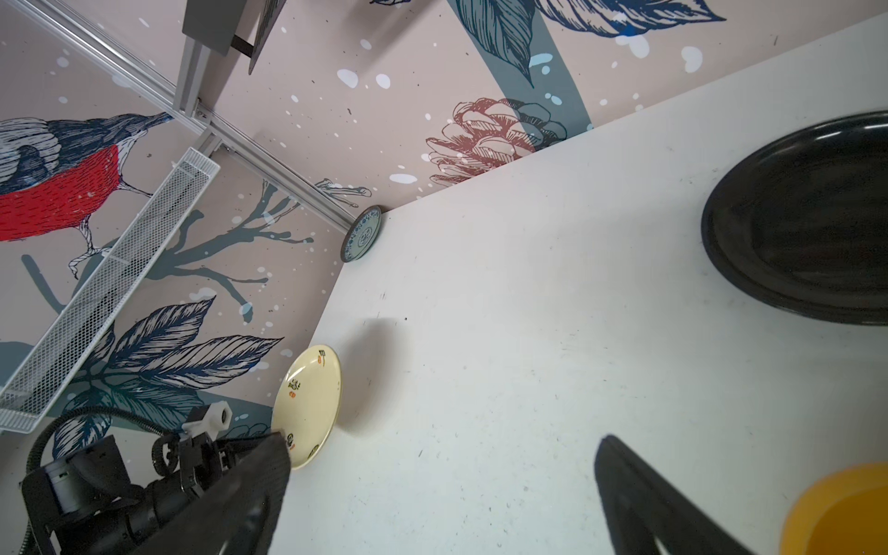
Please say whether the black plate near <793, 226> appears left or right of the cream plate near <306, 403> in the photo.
right
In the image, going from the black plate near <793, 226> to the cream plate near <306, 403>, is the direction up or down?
down
